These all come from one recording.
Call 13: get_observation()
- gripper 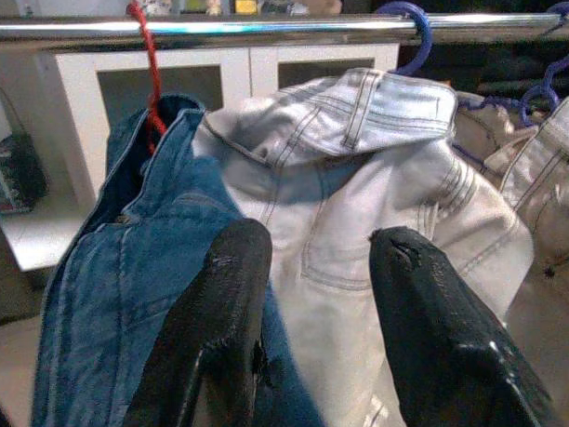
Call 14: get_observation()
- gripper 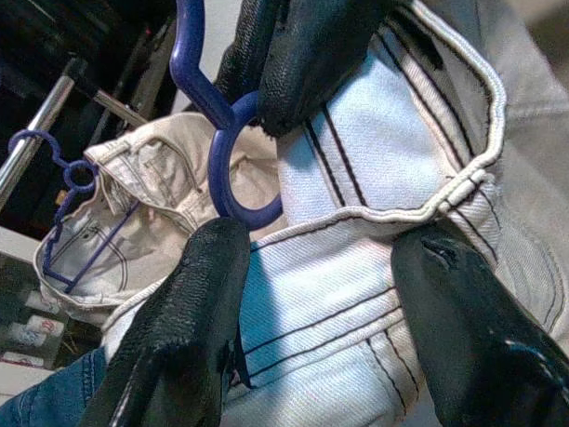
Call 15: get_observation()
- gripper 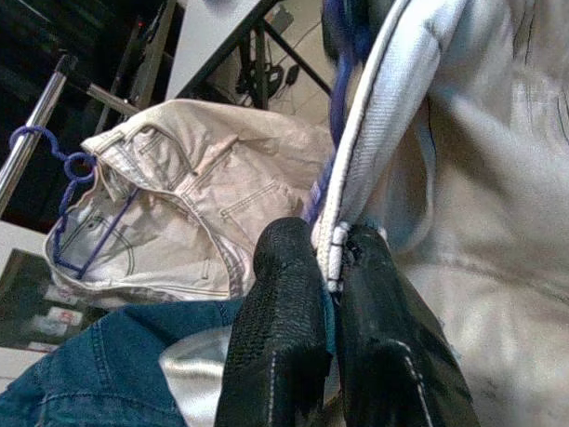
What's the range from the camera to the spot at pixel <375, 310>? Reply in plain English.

About 6.2 cm from the camera.

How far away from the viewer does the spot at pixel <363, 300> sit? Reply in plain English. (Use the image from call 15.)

The camera is 6.4 cm from the spot at pixel <363, 300>.

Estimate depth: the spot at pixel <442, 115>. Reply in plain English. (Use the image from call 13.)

23.9 cm, roughly.

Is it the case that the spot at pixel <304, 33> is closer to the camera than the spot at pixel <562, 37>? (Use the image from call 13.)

yes

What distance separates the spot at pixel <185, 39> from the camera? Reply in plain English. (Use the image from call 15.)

81.5 cm, roughly.

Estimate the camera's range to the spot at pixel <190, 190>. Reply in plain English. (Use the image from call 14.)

The depth is 55.8 cm.

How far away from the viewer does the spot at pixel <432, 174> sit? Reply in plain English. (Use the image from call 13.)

I'd say 24.3 cm.

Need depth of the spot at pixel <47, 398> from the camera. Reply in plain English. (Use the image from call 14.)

Estimated at 31.2 cm.

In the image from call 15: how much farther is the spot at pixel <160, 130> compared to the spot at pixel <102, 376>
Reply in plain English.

Around 20.6 cm deeper.

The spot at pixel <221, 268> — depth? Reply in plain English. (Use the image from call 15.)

60.6 cm, roughly.

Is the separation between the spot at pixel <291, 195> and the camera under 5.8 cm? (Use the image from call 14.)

no

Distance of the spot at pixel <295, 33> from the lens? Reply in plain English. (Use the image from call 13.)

Depth: 22.5 cm.

